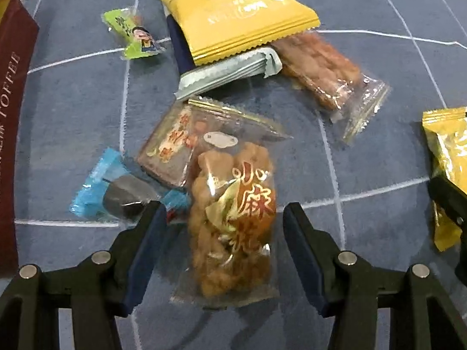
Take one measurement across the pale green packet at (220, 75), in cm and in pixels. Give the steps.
Physical span ≈ 5.5 cm
Endpoints: (178, 88), (279, 58)
Apparent span = √((279 − 178)² + (88 − 58)²) = 105 px
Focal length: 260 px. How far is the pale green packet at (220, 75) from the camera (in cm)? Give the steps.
Depth = focal length × physical span ÷ apparent span = 260 × 5.5 ÷ 105 = 13.6 cm
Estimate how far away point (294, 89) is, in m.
0.164
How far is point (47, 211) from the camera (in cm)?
13.8
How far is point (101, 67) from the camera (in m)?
0.174
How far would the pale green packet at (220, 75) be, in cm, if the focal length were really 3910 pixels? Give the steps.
Depth = focal length × physical span ÷ apparent span = 3910 × 5.5 ÷ 105 = 204.8 cm
